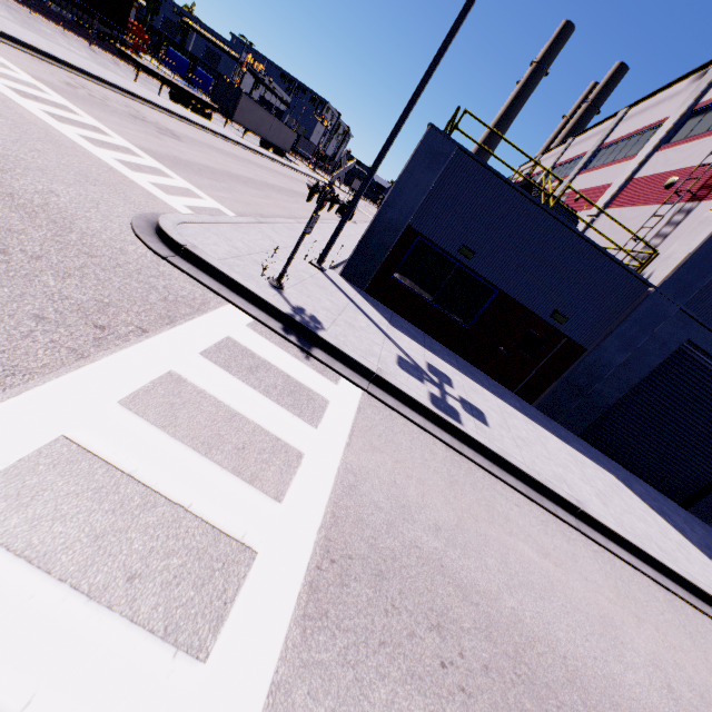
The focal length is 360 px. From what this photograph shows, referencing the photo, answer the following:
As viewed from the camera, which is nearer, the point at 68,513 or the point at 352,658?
the point at 68,513

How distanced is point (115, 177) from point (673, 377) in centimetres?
1698

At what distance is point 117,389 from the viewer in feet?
11.7

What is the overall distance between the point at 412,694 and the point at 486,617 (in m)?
1.46

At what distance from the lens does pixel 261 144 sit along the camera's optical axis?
45406mm

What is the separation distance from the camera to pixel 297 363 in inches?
237

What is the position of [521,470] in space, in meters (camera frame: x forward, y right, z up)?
(7.09, 3.29, -2.27)

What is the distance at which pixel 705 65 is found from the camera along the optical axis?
15.8 metres

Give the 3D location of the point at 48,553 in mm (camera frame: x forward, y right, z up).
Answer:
(2273, -1964, -1261)

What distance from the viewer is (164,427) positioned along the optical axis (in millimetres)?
3514

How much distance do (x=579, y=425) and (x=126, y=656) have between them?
1372cm

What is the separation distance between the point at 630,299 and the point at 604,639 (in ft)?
31.2

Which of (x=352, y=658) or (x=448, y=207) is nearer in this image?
(x=352, y=658)

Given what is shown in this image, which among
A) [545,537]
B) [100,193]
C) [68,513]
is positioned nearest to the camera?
[68,513]

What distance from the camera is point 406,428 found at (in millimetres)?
6340

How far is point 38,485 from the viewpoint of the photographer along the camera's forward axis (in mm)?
2535

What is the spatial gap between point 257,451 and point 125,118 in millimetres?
16066

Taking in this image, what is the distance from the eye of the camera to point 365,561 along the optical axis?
3.59 metres

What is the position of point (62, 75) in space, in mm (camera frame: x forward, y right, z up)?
(13609, -11206, 10739)

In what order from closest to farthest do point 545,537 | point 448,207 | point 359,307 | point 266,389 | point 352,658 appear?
point 352,658
point 266,389
point 545,537
point 359,307
point 448,207

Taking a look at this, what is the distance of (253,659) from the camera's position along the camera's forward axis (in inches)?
95.7

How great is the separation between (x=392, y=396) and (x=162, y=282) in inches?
175

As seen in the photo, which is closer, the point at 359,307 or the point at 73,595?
the point at 73,595
